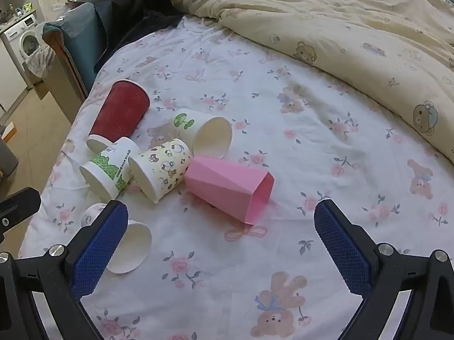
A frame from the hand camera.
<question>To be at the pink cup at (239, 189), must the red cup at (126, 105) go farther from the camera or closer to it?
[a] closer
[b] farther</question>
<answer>[a] closer</answer>
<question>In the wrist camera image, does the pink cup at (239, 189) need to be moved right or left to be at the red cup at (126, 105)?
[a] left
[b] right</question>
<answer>[a] left</answer>
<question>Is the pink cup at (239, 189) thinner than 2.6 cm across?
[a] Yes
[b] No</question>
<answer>[b] No</answer>
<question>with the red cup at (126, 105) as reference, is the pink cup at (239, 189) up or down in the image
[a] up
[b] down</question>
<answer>[b] down</answer>
